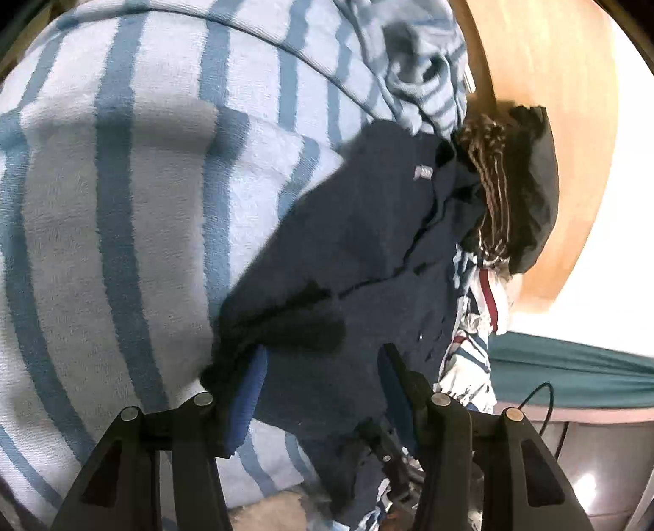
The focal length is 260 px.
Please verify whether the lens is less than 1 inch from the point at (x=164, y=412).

no

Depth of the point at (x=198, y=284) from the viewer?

3.8 inches

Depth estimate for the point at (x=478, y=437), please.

2.4 inches

